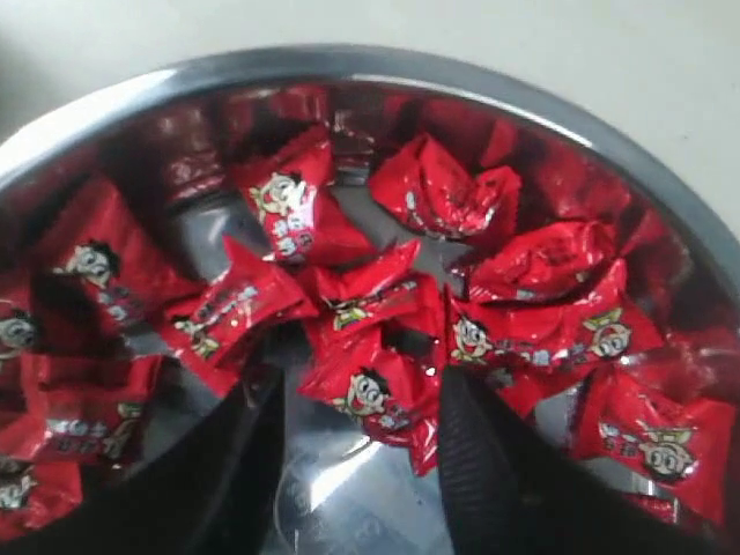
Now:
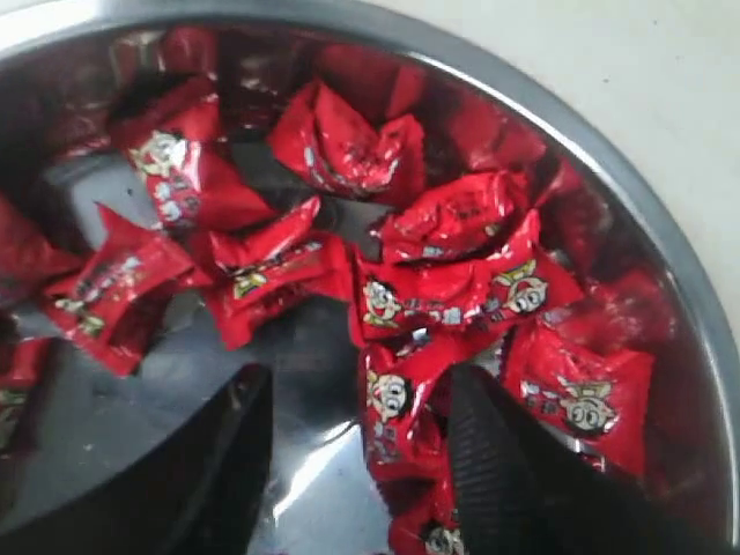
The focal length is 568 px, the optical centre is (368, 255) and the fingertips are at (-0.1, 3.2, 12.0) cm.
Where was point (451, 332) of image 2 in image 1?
[539, 373]
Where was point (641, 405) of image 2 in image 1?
[721, 453]
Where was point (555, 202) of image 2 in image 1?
[639, 252]
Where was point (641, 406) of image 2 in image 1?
[721, 454]
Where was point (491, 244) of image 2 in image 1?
[578, 290]
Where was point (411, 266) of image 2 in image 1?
[498, 307]
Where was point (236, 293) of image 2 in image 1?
[336, 325]
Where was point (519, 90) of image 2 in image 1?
[610, 144]
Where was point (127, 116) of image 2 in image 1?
[250, 159]
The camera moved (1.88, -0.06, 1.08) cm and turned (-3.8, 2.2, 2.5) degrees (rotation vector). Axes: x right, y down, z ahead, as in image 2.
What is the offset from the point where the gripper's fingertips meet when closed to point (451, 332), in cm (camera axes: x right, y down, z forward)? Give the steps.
Match in image 1: (539, 373)
Lens distortion: small
With the camera's turn undone = (539, 373) rotated by (3.8, -2.2, -2.5) degrees = (518, 326)
Shift in x = 518 - 451 = 67 px
Pixels from centre = 518 - 368 = 150 px
Depth = (focal length * move right - pixels from centre * move ahead) / shift = (568 * 1.88 - 150 * 1.08) / 67 = (1067.84 - 162) / 67 = 905.84 / 67 = 13.5 cm
Right of the camera = (x - centre x) * depth / focal length = (451 - 368) * 13.5 / 568 = 2.0 cm
Down from the camera = (y - centre y) * depth / focal length = (332 - 255) * 13.5 / 568 = 1.8 cm
From the fingertips = (right, down, depth) - fingertips = (2.0, 1.8, 13.5) - (-0.1, 3.2, 12.0) = (2.1, -1.4, 1.5) cm
Is that point where the fingertips would close? no
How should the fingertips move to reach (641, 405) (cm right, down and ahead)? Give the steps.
Match in image 1: (721, 453)
Lens distortion: small
With the camera's turn undone = (721, 453) rotated by (3.8, -2.2, -2.5) degrees = (692, 393)
Shift in x = 692 - 641 = 51 px
Pixels from centre = 692 - 368 = 324 px
Depth = (focal length * move right - pixels from centre * move ahead) / shift = (568 * 1.88 - 324 * 1.08) / 51 = (1067.84 - 349.92) / 51 = 717.92 / 51 = 14.1 cm
Right of the camera = (x - centre x) * depth / focal length = (641 - 368) * 14.1 / 568 = 6.8 cm
Down from the camera = (y - centre y) * depth / focal length = (405 - 255) * 14.1 / 568 = 3.7 cm
From the fingertips = (right, down, depth) - fingertips = (6.8, 3.7, 14.1) - (-0.1, 3.2, 12.0) = (6.9, 0.5, 2.1) cm
Is that point where the fingertips would close? no
